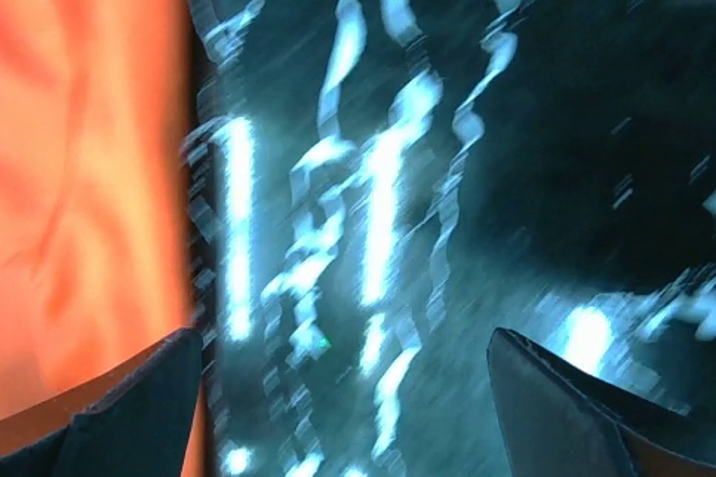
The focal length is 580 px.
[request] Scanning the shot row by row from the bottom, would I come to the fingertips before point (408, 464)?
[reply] no
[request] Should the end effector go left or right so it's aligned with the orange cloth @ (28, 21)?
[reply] left
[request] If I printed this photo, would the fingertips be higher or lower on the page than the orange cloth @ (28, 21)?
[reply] lower
